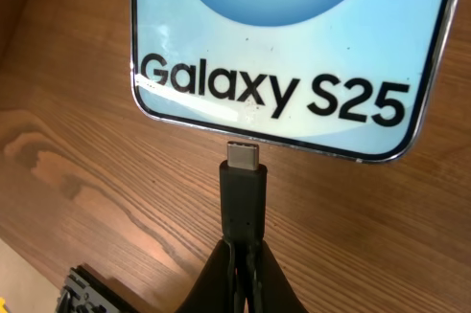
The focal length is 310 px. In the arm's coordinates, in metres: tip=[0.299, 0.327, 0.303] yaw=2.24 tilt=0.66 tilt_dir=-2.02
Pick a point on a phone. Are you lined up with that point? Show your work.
Phone: pixel (287, 55)
Spot straight below the gripper: (326, 205)
Offset right in the picture ≈ 0.021 m (measured parallel to the ground, though from here the point appears left of the landing spot)
Offset up in the picture ≈ 0.047 m
Picture right, in the arm's axes = (cos(yaw), sin(yaw)) = (cos(2.24), sin(2.24)) = (-0.620, 0.784)
Picture up, in the arm's axes = (-sin(yaw), cos(yaw)) = (-0.784, -0.620)
Move = offset right × picture right + offset up × picture up = 0.021 × (-0.620, 0.784) + 0.047 × (-0.784, -0.620) = (-0.050, -0.013) m
New position = tip + move = (0.299, 0.327) + (-0.050, -0.013) = (0.249, 0.314) m
Length of the move = √((-0.050)² + (-0.013)²) = 0.052 m
Lined up (within 0.02 m)? 0.052 ≥ 0.02, so no
